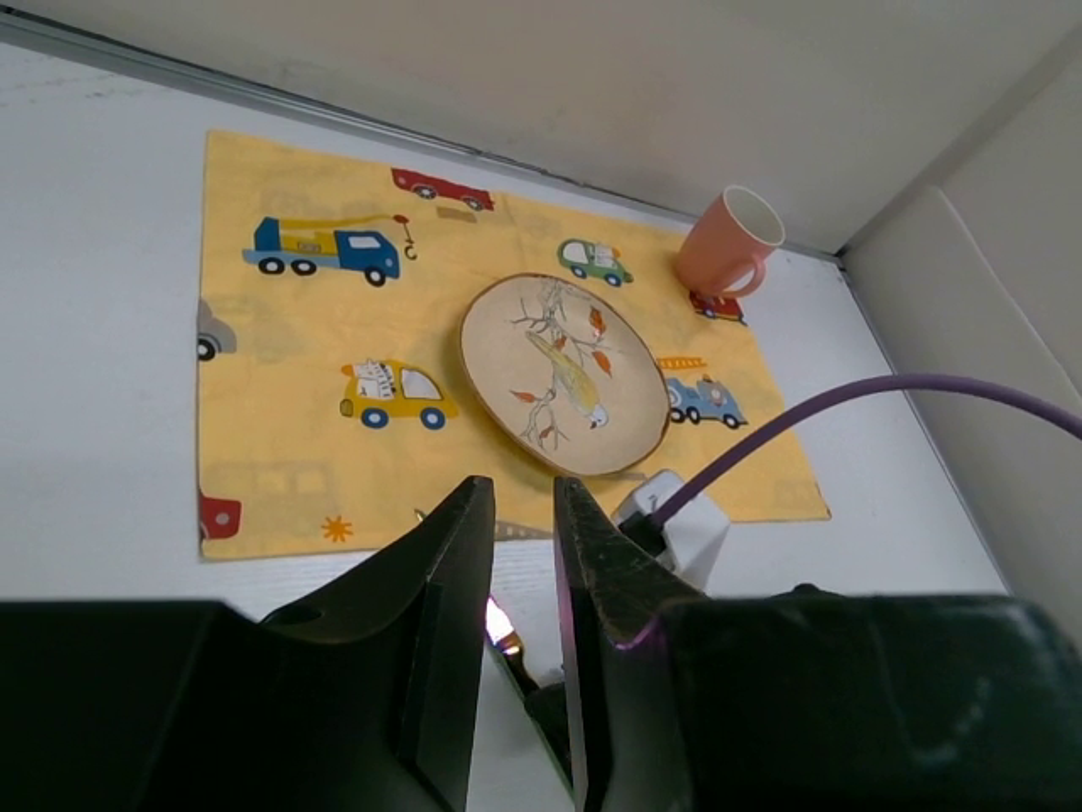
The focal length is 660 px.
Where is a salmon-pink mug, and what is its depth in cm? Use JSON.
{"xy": [731, 244], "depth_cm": 67.4}
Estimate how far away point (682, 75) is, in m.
0.68
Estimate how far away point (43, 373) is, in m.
0.38
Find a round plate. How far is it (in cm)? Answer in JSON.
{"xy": [562, 371], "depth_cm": 57.1}
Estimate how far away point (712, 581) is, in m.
0.54
